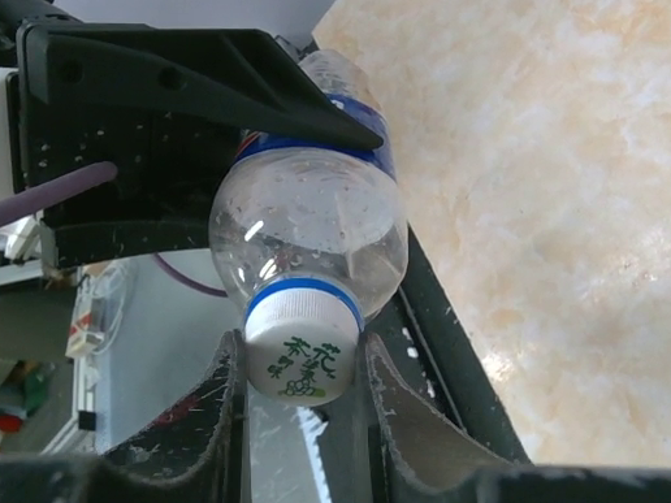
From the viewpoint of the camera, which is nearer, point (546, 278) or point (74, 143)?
point (74, 143)

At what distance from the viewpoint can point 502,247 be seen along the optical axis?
388mm

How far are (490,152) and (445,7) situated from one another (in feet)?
0.581

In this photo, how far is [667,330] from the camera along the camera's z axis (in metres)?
0.296

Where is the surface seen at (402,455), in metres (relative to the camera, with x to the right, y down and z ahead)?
(0.008, 0.026, 0.071)

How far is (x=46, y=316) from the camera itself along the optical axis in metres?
2.005

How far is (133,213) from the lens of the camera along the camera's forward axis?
225 millimetres

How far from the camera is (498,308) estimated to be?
1.229 ft

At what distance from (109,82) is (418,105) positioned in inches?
13.91

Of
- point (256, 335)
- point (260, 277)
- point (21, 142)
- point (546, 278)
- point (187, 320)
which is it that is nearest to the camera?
point (256, 335)

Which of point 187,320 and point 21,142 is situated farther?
point 187,320

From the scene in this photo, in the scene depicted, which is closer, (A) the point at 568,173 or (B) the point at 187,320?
(A) the point at 568,173

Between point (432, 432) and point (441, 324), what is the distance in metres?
0.333

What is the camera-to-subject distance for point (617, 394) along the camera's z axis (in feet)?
0.996

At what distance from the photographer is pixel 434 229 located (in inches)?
17.26

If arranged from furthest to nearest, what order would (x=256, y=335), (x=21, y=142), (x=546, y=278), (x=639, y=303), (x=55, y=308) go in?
(x=55, y=308) → (x=546, y=278) → (x=639, y=303) → (x=21, y=142) → (x=256, y=335)

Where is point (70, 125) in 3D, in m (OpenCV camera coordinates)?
(-0.095, -0.045, 0.201)

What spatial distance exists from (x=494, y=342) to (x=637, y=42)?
21.3cm

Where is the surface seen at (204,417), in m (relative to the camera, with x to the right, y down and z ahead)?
(-0.020, 0.026, 0.087)

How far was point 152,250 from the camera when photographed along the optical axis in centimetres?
23.2

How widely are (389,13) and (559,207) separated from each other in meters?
0.315

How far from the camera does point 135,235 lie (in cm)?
22.5

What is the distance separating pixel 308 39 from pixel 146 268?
1.295 feet
